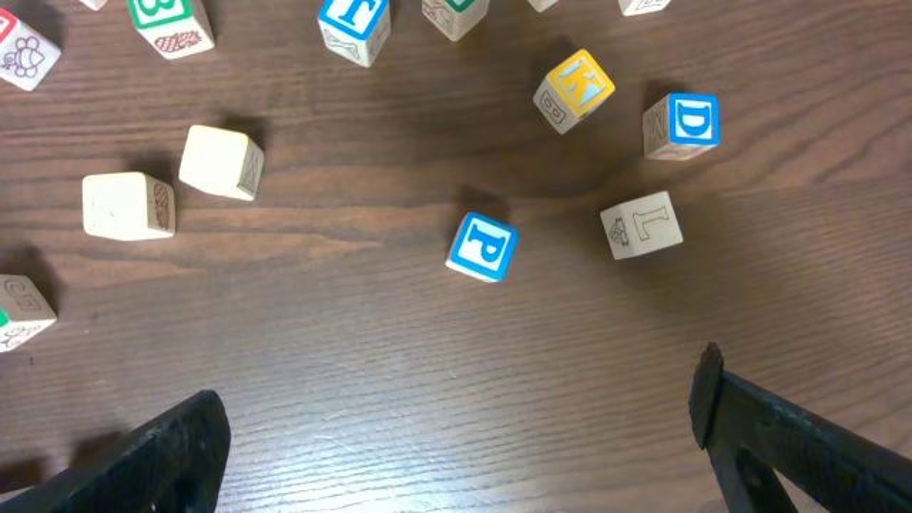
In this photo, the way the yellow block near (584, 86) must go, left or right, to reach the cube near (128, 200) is left.
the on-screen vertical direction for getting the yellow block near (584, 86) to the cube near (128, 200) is down
